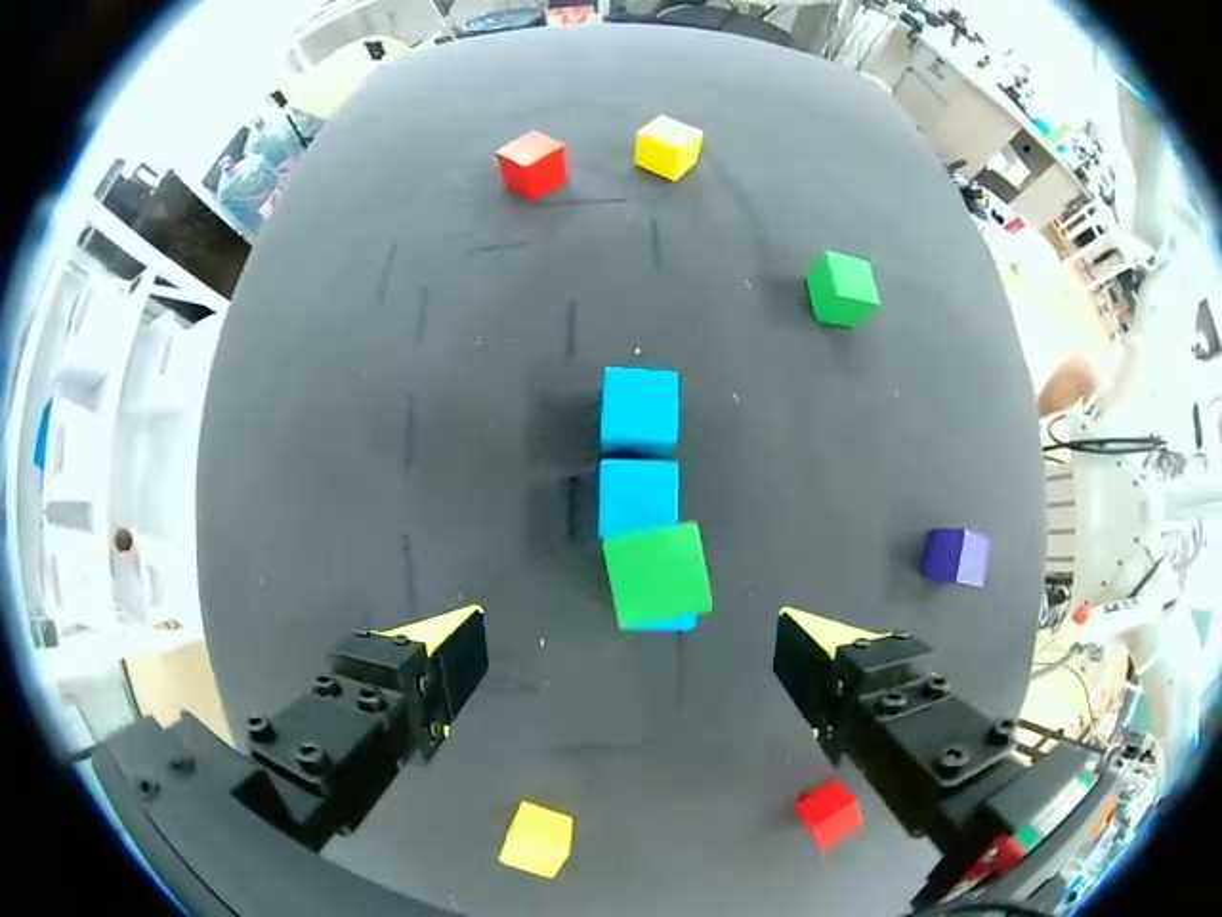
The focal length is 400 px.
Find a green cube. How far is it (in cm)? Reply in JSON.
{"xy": [655, 564], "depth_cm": 12.2}
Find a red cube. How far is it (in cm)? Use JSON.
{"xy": [531, 161], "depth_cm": 17.3}
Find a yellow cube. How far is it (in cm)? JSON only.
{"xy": [669, 144], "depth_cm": 17.9}
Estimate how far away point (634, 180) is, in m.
0.21
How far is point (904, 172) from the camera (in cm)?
23.6
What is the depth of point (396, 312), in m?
0.19
